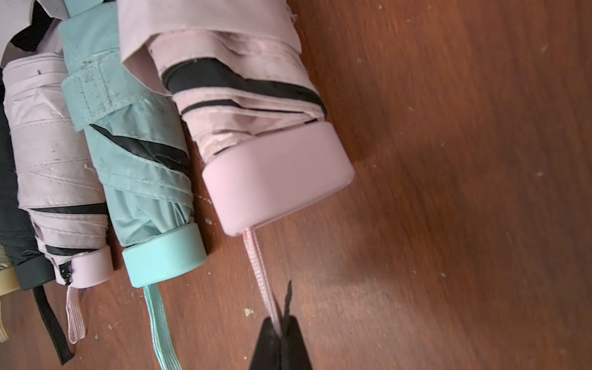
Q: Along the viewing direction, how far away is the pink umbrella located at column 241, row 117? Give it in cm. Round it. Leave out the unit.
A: 8
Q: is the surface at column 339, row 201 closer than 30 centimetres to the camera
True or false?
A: true
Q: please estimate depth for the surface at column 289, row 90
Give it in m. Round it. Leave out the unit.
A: 0.09
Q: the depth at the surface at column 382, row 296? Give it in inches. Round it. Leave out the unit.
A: 5
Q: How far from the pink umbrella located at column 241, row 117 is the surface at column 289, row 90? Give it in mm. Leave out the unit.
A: 17
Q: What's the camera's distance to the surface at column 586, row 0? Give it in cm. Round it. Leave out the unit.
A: 9
